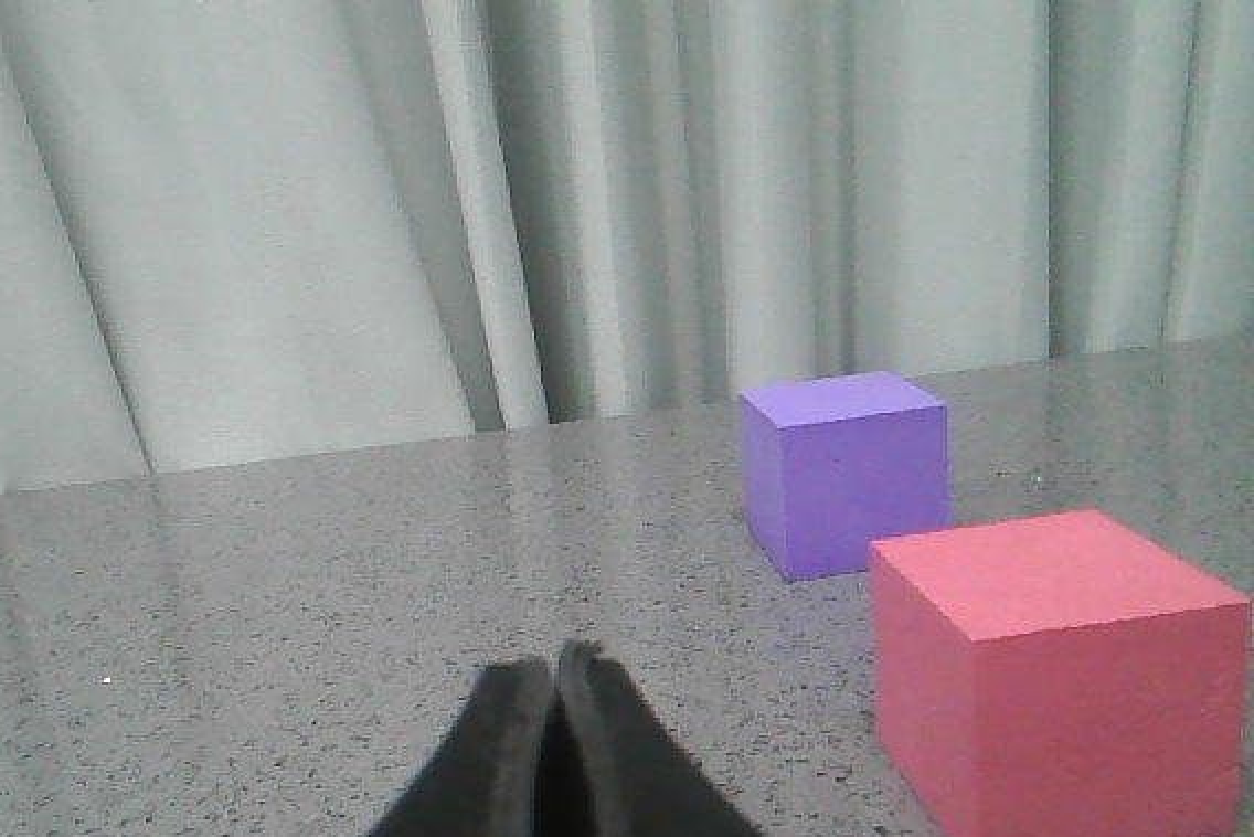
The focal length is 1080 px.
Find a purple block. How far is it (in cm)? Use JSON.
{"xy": [848, 451], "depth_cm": 38.4}
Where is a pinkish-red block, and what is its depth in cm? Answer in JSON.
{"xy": [1065, 663], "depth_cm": 22.6}
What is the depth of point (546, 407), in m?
0.672
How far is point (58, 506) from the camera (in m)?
0.610
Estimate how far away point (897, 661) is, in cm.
27.1
